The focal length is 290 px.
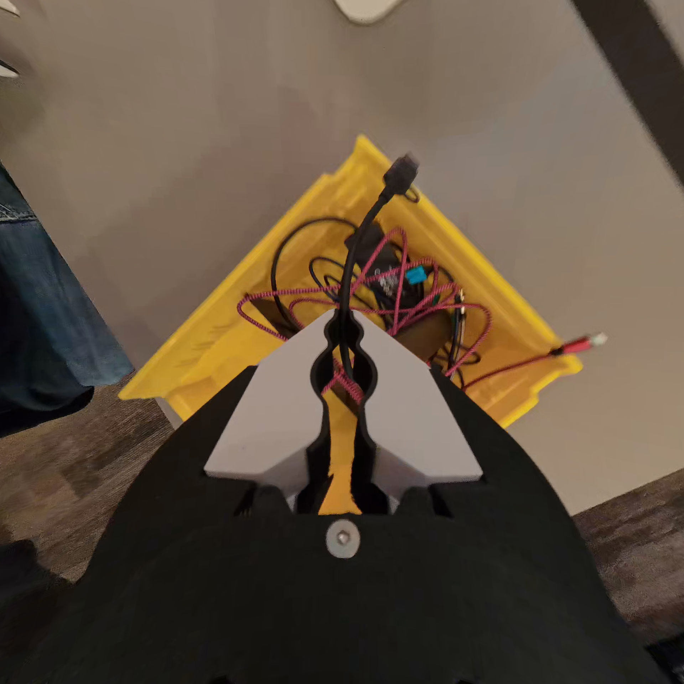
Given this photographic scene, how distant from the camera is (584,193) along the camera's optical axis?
26.3 centimetres

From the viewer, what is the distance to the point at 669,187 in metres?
0.25

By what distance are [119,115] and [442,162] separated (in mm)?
361

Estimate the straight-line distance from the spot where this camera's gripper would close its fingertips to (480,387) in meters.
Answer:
0.15

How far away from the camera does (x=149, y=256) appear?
1.103 feet

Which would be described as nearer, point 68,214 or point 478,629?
point 478,629

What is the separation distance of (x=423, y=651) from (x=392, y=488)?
0.107ft

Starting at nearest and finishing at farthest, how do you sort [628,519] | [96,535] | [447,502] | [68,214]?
1. [447,502]
2. [68,214]
3. [628,519]
4. [96,535]

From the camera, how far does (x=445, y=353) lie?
0.27 meters

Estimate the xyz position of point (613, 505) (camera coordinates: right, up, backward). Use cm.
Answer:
(88.2, -53.2, -93.3)

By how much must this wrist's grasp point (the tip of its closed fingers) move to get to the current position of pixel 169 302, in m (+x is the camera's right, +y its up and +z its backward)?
(-0.204, 0.031, -0.186)

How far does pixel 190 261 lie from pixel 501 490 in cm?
36.1

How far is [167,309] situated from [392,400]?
1.128 ft

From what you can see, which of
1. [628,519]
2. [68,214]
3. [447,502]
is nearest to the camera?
[447,502]

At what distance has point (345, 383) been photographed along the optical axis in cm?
24.0

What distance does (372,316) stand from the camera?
0.909 ft

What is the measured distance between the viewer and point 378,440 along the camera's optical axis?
71 mm

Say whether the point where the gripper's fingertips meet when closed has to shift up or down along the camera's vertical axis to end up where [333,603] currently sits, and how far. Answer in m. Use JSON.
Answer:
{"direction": "down", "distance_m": 0.054}

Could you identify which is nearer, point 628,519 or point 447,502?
point 447,502

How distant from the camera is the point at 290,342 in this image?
107mm

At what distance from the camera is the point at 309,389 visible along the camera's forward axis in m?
0.09

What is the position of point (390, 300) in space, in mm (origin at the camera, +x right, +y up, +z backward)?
(44, 38, -260)

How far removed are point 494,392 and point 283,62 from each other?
37.6 centimetres

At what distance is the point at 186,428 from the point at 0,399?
2.058 feet

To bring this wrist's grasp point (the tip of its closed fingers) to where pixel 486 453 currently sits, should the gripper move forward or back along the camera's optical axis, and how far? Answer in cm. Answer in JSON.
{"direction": "back", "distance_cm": 8.4}

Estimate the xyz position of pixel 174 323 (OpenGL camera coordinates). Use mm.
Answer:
(-199, 22, -340)

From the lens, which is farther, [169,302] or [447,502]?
[169,302]
